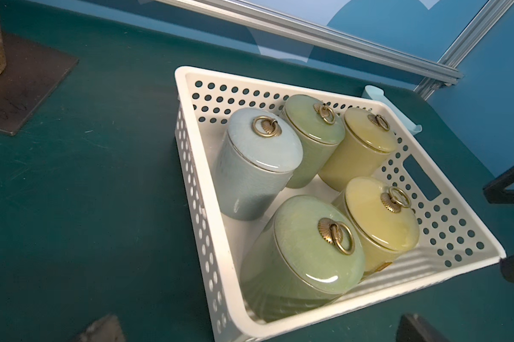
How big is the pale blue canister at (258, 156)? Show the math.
Actual size ≈ 10.5 cm
Opposite edges: (238, 218), (273, 115)
Apparent size = √((273 - 238)² + (218 - 115)²) = 109 px
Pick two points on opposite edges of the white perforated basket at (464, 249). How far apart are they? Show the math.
Actual size ≈ 24.4 cm
Opposite edges: (291, 85), (363, 307)
Apparent size = √((363 - 291)² + (307 - 85)²) = 233 px
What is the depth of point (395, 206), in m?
0.259
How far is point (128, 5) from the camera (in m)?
0.442
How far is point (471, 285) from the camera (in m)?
0.382
